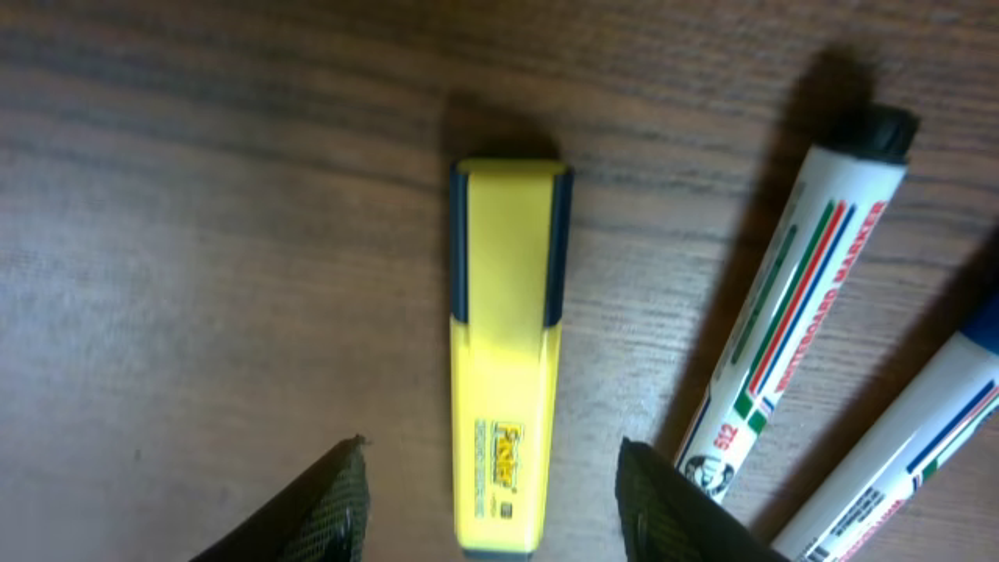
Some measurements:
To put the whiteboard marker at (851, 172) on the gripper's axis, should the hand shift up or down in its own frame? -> Up.
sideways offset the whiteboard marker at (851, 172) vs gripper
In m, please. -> Right: 0.064 metres.
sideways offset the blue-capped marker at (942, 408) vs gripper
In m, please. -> Right: 0.102 metres.
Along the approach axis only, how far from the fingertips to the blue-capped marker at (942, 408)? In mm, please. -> Approximately 21 millimetres.
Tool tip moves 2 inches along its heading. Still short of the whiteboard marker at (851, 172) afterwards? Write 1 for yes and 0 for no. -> 0
